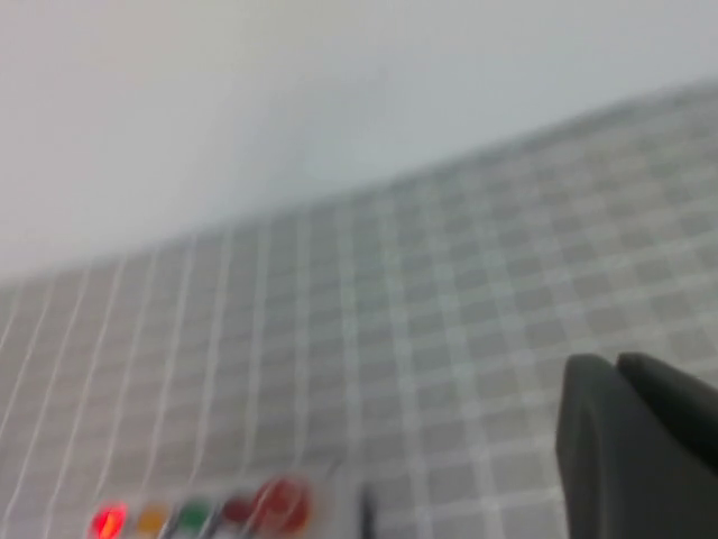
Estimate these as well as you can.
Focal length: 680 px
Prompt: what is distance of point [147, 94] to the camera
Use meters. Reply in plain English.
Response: From the lens, point [147, 94] is about 0.657 m away.

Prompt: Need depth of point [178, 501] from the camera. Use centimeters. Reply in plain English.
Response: The camera sees point [178, 501] at a depth of 49.7 cm.

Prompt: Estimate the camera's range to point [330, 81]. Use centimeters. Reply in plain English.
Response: Point [330, 81] sits 65.3 cm from the camera.

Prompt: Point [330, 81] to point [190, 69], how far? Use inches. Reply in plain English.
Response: The segment joining point [330, 81] and point [190, 69] has a length of 5.2 in.

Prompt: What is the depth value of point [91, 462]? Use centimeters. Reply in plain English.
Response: From the lens, point [91, 462] is about 61.9 cm away.

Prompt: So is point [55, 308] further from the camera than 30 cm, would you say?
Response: Yes.

